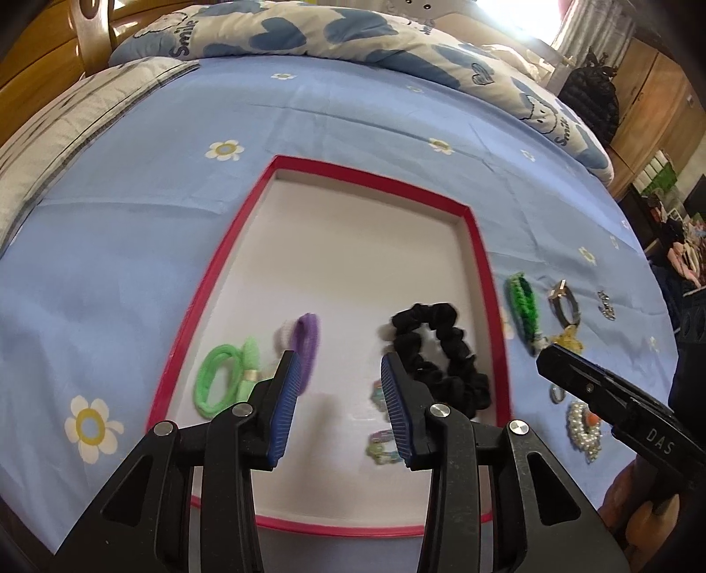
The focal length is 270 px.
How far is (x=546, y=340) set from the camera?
0.205 metres

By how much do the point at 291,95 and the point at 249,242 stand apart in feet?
1.100

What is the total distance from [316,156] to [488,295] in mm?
237

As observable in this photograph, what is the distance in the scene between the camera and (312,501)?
0.399 ft

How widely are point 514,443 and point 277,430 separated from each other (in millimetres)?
72

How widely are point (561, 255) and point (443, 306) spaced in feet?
0.976

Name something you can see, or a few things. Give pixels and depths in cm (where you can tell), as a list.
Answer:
- red-rimmed white tray (260, 194): 22.8 cm
- patterned duvet (353, 31)
- purple hair tie (306, 341)
- green hair tie (220, 378)
- black scrunchie (441, 352): 18.8 cm

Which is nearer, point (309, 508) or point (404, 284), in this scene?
point (309, 508)

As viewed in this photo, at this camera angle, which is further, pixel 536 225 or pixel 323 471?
pixel 536 225

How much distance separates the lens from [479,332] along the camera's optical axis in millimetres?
202

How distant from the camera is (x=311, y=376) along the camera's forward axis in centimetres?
16.5

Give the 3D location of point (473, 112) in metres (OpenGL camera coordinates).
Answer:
(0.352, 0.472, -0.544)

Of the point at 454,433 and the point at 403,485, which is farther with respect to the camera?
the point at 403,485

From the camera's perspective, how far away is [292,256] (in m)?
0.211

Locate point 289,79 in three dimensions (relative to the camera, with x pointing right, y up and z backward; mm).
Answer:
(-102, 423, -420)

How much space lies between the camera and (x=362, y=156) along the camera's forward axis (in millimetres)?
308

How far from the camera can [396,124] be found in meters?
0.381

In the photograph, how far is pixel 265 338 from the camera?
17.1cm
